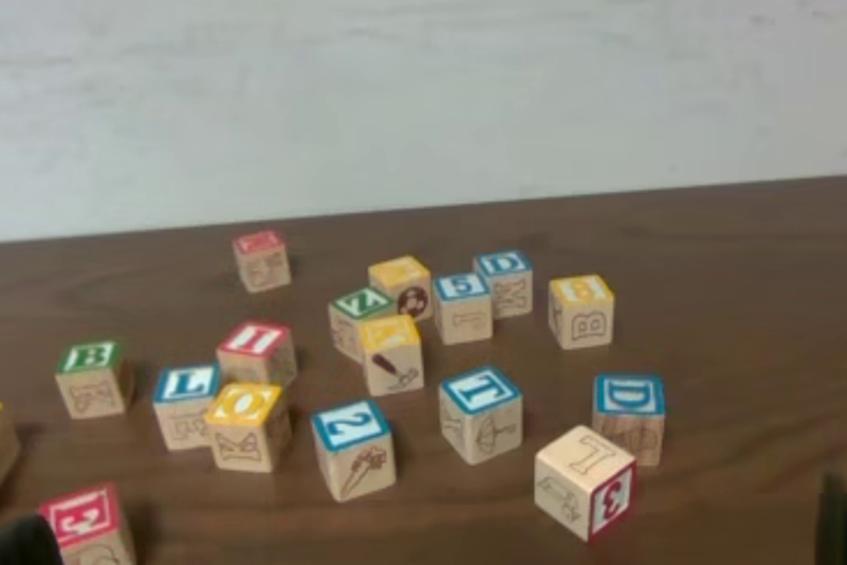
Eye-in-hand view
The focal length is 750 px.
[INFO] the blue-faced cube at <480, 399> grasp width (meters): 0.041
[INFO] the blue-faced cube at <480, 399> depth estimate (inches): 13.7
